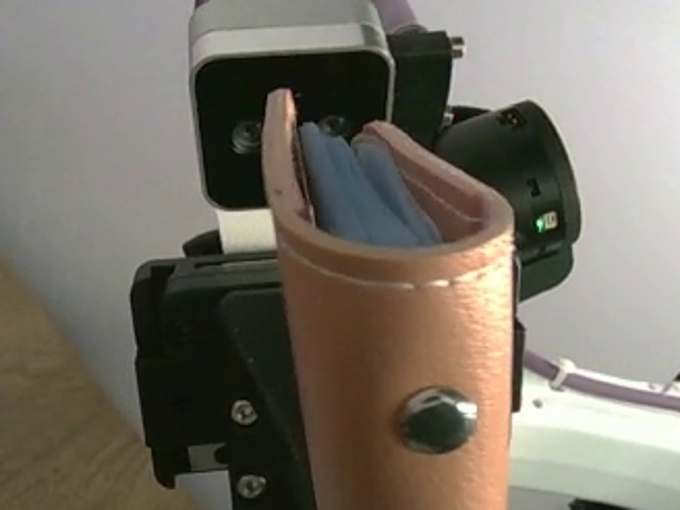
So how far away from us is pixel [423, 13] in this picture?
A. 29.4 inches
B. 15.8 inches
A. 29.4 inches
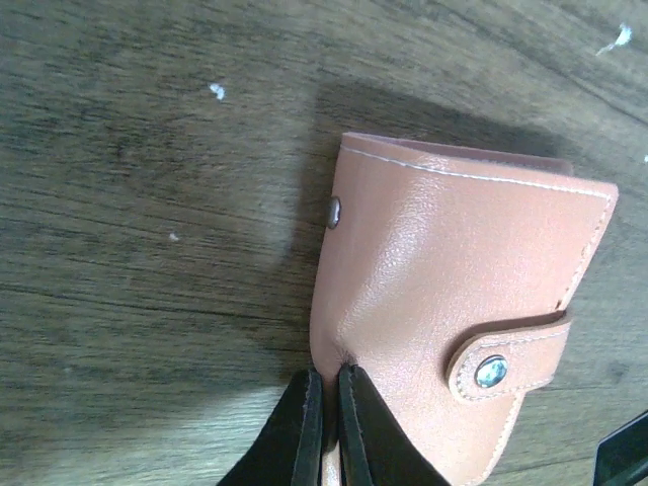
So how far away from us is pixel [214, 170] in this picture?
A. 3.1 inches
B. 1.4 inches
A. 3.1 inches
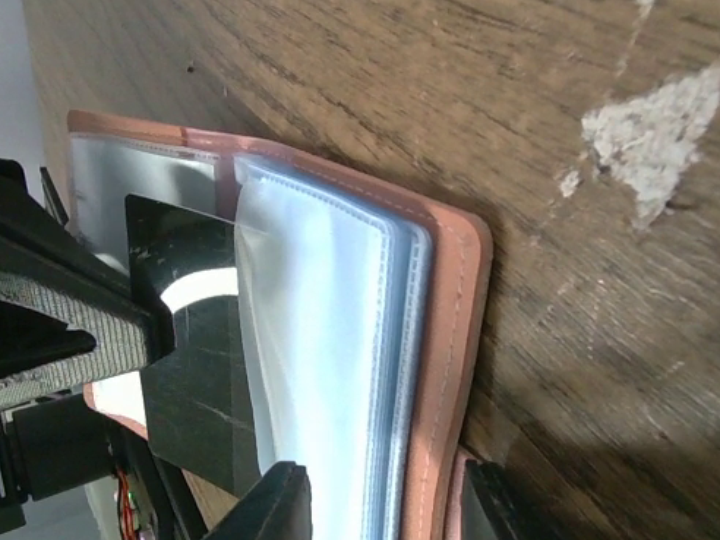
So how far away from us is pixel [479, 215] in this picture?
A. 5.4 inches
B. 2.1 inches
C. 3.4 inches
C. 3.4 inches
